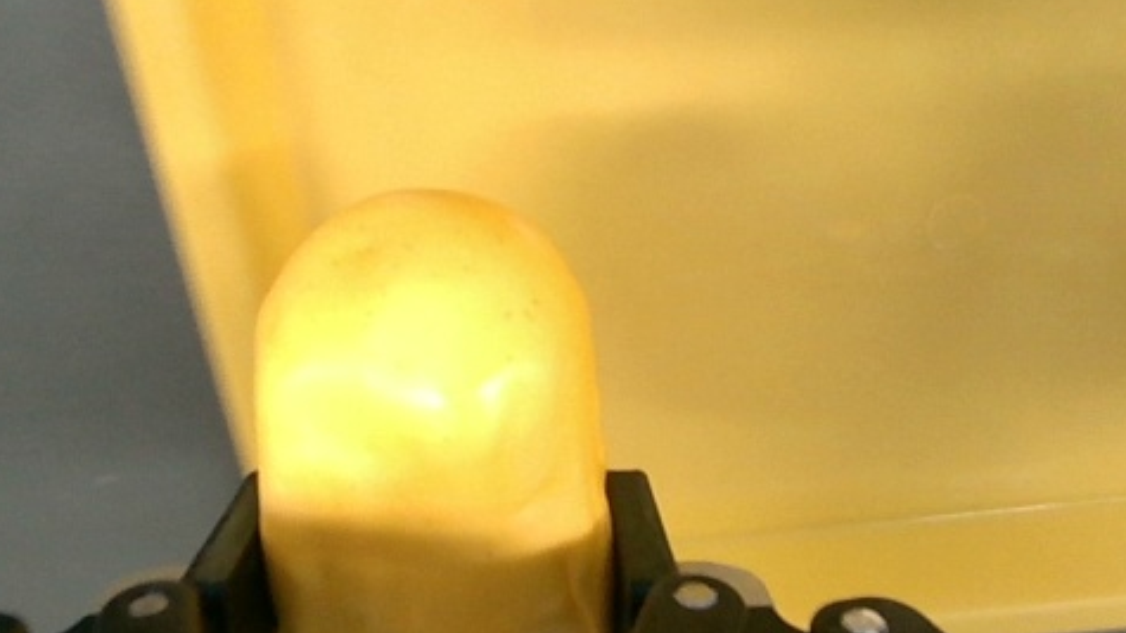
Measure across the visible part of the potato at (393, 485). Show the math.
Actual size ≈ 5.2 cm
Opposite edges: (260, 498), (604, 465)
Size in pixels = √((604 - 260)² + (498 - 465)²) = 346 px
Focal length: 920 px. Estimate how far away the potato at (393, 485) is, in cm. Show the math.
Distance = focal length × actual size / size in pixels = 920 × 5.2 / 346 = 13.8 cm
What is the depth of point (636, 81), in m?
0.227
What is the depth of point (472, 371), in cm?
12.8
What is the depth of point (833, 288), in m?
0.253
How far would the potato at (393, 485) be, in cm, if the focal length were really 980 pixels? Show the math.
Distance = focal length × actual size / size in pixels = 980 × 5.2 / 346 = 14.7 cm
